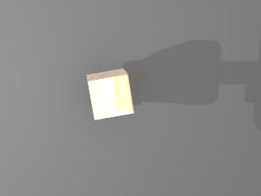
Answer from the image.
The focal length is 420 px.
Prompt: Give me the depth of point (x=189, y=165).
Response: 365 mm

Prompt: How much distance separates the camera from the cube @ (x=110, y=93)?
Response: 313 mm

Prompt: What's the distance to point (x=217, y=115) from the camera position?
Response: 359 mm

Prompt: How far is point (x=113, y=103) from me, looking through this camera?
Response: 315 mm

